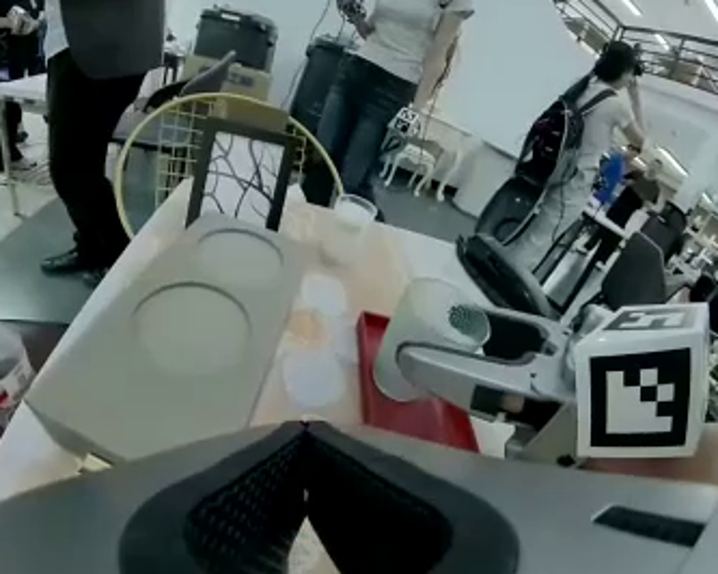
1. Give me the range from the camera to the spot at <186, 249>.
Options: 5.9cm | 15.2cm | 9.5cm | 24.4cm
24.4cm
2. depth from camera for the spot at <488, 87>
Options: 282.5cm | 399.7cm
282.5cm
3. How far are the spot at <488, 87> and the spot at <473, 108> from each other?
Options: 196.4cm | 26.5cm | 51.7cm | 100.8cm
26.5cm
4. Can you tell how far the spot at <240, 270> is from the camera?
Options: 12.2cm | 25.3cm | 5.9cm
25.3cm
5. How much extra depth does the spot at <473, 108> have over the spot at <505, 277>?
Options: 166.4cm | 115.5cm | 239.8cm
239.8cm
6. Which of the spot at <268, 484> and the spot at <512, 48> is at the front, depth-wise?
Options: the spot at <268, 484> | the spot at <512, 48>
the spot at <268, 484>
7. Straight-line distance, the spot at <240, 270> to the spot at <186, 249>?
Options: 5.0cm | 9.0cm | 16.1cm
5.0cm
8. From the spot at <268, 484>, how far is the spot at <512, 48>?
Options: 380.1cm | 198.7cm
380.1cm
